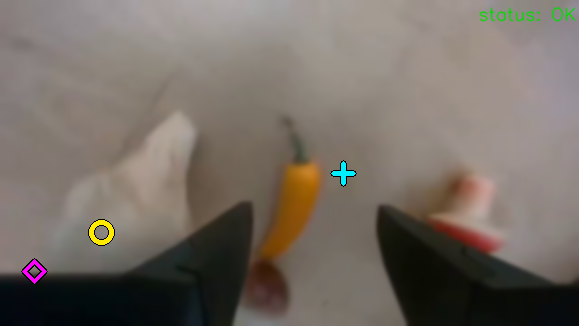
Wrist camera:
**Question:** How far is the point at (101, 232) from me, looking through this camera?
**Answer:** I'd estimate 98mm.

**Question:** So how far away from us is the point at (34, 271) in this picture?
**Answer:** I'd estimate 133mm.

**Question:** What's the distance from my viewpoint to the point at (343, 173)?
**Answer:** Maybe 133mm.

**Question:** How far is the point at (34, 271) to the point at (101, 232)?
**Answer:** It comes to 69mm.

